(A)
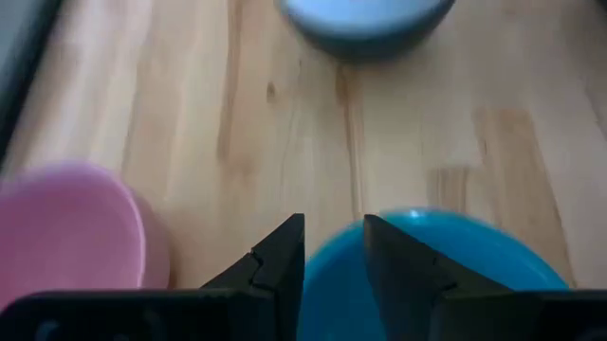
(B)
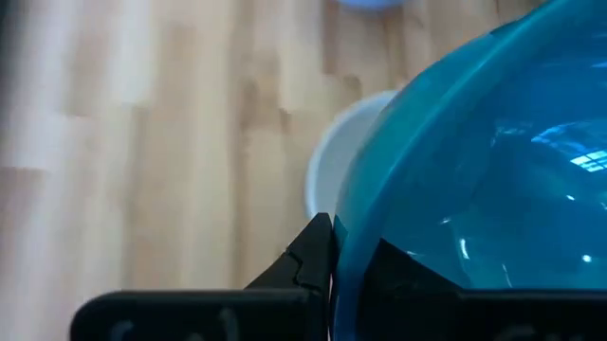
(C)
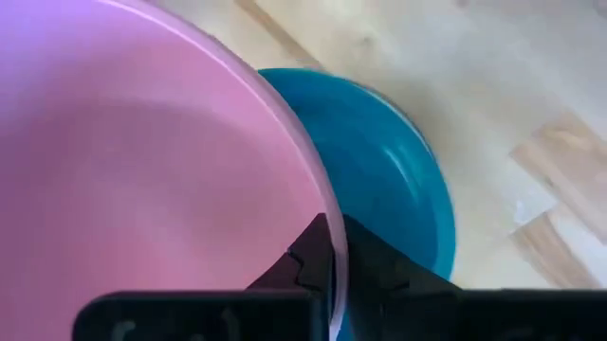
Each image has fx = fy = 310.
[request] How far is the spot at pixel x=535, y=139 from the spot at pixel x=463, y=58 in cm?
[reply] Around 7.5 centimetres.
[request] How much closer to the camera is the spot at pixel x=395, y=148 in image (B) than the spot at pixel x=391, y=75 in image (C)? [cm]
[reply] 15.4 centimetres.
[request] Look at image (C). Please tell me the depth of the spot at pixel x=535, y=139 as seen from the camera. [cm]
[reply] Around 21.0 centimetres.
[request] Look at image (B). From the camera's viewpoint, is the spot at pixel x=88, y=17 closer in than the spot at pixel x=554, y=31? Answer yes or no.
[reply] No.
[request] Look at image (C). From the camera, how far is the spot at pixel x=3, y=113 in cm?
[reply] Around 12.1 centimetres.
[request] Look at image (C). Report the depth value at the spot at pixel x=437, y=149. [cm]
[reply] Around 23.2 centimetres.
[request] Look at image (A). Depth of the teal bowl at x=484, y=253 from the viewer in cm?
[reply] Around 18.4 centimetres.
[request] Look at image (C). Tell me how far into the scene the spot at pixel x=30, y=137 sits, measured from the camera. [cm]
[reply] Around 12.8 centimetres.
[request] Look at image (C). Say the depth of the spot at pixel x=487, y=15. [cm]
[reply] Around 20.0 centimetres.
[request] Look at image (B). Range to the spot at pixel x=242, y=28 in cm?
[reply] Around 33.7 centimetres.
